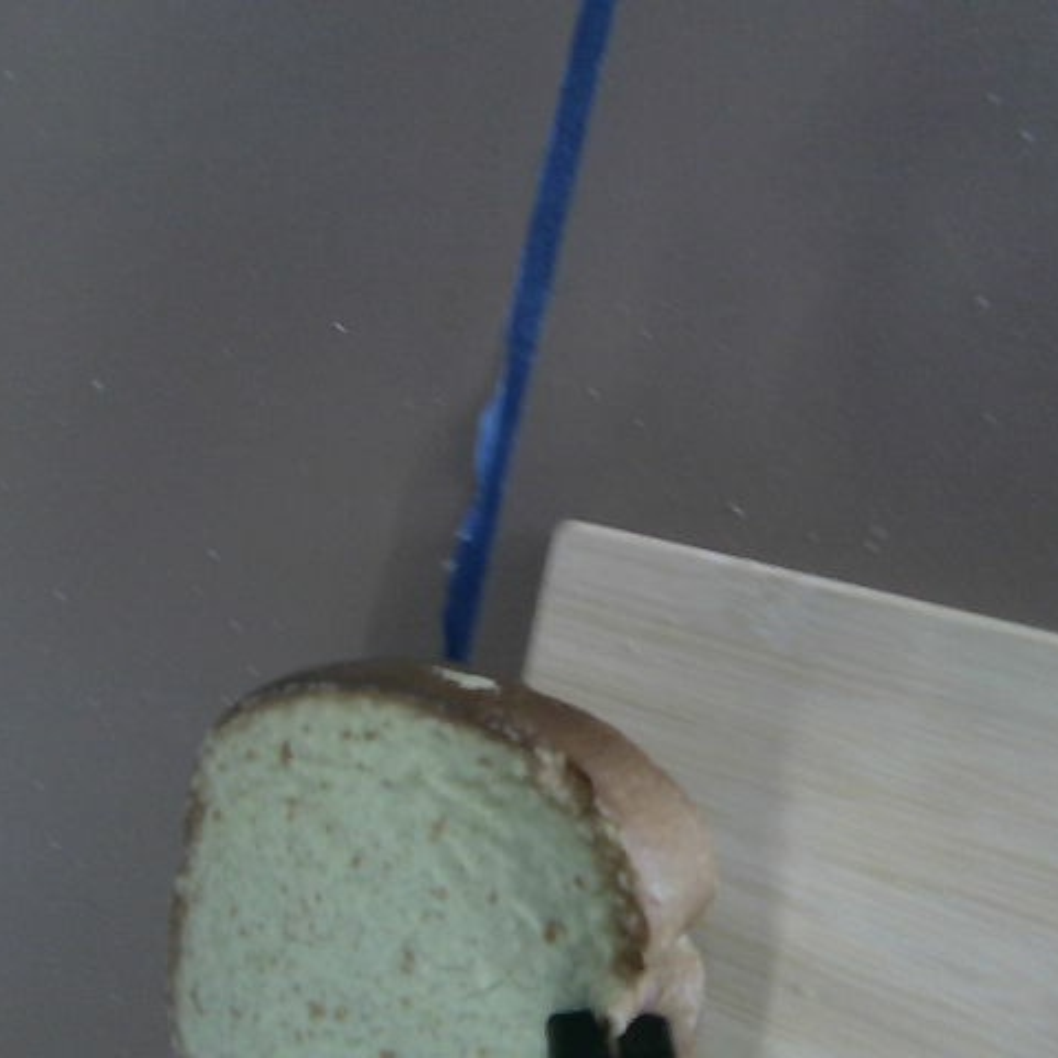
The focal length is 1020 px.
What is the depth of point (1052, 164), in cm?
19.7
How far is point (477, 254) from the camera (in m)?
0.248
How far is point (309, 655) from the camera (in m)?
0.261
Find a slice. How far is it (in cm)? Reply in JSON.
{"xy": [439, 860], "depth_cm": 15.2}
